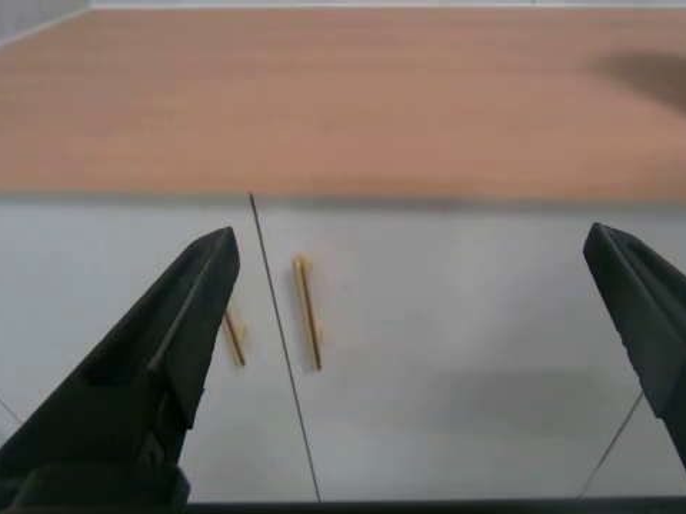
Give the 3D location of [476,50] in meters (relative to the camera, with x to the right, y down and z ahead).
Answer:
(0.161, -0.249, 0.550)

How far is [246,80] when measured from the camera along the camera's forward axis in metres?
0.502

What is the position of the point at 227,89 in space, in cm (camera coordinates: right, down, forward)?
(-11.6, -17.2, 48.6)

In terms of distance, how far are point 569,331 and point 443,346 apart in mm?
123

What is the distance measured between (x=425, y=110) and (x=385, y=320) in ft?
0.655

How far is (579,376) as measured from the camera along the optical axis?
49.0 centimetres

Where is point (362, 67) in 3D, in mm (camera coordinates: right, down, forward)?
(22, -210, 517)

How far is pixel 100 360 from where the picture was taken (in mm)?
84

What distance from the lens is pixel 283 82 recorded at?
492 millimetres

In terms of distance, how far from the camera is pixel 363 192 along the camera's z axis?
1.100ft

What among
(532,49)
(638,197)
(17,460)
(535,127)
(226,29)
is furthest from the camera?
(226,29)

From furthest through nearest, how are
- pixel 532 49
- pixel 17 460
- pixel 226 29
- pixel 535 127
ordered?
pixel 226 29
pixel 532 49
pixel 535 127
pixel 17 460

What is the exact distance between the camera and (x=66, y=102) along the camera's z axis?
48.6 centimetres

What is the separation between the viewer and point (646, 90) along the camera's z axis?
43.2 cm

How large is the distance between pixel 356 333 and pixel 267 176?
0.195m

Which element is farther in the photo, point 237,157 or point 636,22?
point 636,22

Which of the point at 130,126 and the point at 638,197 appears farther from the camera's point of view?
the point at 130,126

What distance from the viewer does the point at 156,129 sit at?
421 millimetres

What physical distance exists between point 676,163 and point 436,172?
0.594 ft

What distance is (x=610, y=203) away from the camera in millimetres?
322

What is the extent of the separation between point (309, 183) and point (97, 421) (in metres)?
0.278

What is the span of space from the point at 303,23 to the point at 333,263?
450 millimetres

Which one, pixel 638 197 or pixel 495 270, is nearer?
pixel 638 197
